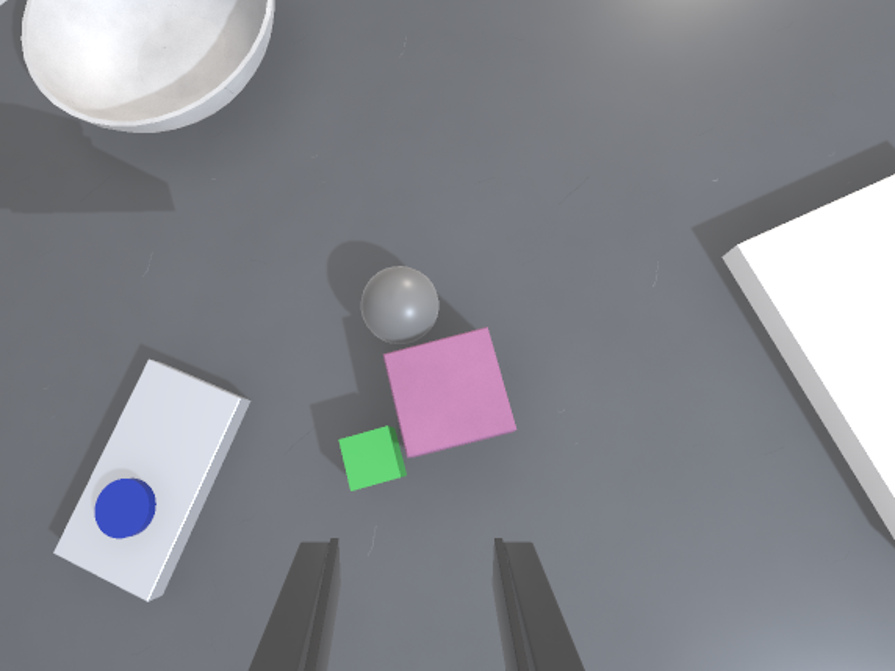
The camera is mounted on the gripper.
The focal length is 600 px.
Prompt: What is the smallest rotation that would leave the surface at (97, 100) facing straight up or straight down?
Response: 48 deg

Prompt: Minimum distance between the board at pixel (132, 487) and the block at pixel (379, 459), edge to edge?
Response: 61 millimetres

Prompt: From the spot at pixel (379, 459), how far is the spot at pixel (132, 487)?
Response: 130 millimetres

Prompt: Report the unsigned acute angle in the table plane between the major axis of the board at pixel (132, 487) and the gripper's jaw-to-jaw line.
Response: 68 deg

